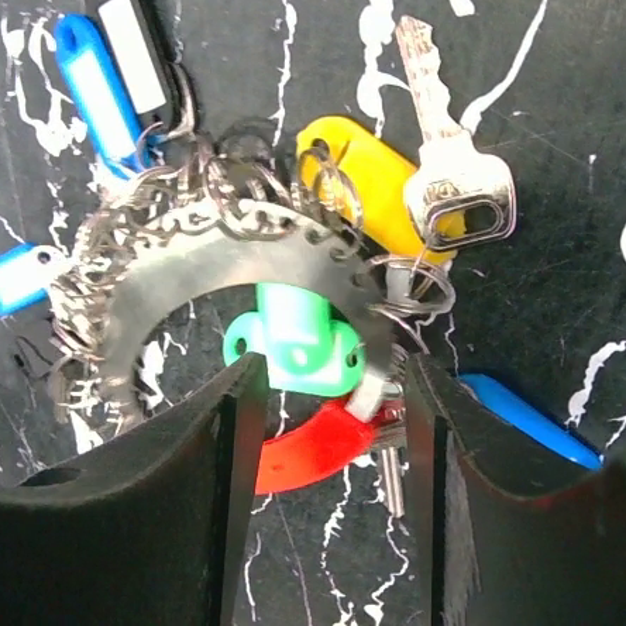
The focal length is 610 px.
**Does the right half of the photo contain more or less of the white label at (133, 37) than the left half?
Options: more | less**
less

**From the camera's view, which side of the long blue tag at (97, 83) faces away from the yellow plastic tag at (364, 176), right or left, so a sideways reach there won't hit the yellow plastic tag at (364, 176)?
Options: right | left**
left

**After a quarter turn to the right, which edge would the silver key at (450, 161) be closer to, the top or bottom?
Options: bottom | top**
bottom

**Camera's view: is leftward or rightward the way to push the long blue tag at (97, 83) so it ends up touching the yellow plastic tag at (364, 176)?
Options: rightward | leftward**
rightward

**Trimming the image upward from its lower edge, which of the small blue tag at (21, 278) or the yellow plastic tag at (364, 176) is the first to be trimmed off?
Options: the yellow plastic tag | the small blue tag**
the small blue tag

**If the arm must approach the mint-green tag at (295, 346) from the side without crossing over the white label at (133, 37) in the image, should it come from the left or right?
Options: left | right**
right

